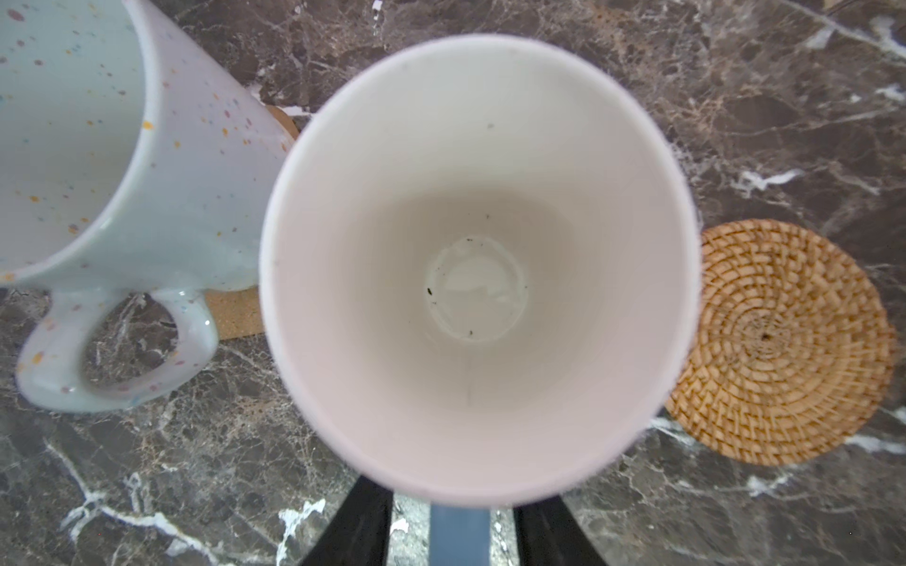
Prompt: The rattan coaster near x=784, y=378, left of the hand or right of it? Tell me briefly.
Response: Right.

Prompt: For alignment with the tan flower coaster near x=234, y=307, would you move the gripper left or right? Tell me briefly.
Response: Going by the photo, left.

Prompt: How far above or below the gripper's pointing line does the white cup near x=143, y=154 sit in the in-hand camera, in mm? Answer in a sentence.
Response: Offset is 79 mm up.

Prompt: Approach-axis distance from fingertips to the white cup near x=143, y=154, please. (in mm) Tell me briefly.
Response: 24 mm more.

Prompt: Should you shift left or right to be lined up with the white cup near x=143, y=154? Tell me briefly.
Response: Should be left.

